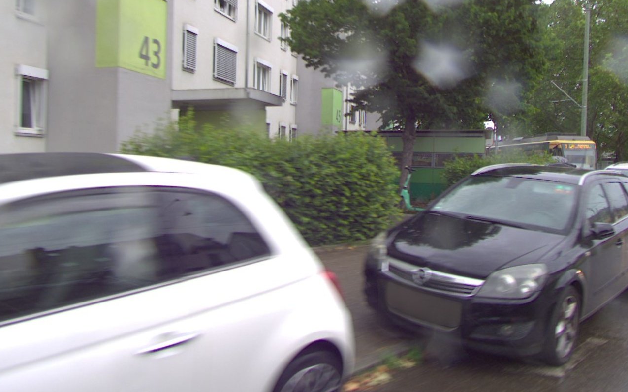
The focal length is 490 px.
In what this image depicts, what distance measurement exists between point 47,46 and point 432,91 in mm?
10116

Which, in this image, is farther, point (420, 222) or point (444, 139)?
point (444, 139)

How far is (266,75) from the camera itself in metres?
23.9

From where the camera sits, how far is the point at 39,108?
37.9 feet

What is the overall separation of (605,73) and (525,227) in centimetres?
3454

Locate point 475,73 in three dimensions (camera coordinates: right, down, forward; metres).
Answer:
(4.14, -3.03, 12.61)

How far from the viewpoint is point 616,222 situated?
5.14m

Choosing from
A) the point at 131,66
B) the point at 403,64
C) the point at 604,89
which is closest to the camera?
the point at 131,66

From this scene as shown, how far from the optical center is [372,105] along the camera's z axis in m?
13.9

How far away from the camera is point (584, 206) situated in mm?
4492

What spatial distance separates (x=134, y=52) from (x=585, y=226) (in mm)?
10292

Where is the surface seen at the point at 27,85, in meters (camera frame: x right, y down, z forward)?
(-7.11, -2.64, 11.64)

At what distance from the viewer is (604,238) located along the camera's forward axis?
14.8 feet

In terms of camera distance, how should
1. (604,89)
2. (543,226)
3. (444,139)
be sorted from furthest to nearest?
1. (604,89)
2. (444,139)
3. (543,226)

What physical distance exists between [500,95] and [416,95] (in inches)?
343

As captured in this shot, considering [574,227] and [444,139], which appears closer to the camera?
[574,227]

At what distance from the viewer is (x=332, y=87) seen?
2664 cm

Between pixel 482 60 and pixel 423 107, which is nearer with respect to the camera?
pixel 482 60

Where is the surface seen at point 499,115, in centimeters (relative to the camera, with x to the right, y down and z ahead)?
(704, -297, 1880)

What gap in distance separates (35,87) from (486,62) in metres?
11.2

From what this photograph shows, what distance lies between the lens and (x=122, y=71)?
1101 centimetres

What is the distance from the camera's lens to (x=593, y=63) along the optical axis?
36.4 meters

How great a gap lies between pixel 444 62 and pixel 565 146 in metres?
16.4
